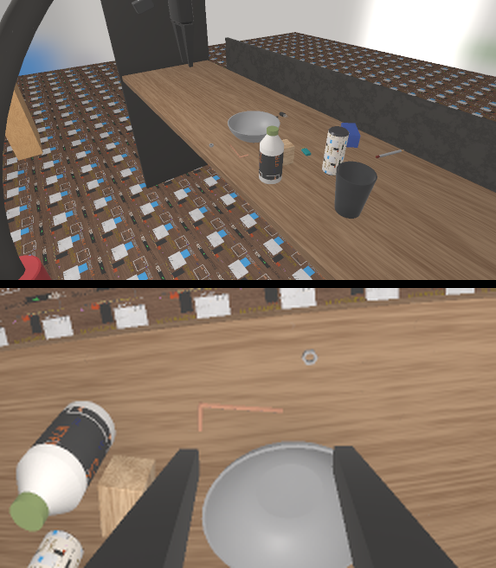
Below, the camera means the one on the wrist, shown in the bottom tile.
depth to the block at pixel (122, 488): 0.440 meters
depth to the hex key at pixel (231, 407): 0.457 meters
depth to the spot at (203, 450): 0.485 meters
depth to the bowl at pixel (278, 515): 0.516 meters
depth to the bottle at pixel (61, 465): 0.370 meters
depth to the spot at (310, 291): 1.173 meters
